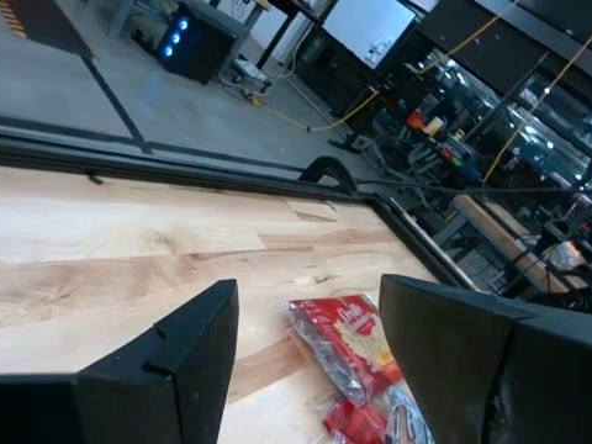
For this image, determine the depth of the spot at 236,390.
0.28 meters

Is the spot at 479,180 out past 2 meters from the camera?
yes

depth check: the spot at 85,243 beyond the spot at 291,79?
no

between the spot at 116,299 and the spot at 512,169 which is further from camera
the spot at 512,169

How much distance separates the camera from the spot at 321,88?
3.79 meters

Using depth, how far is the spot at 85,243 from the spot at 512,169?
3.71 meters

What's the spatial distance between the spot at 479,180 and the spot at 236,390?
3.53 meters

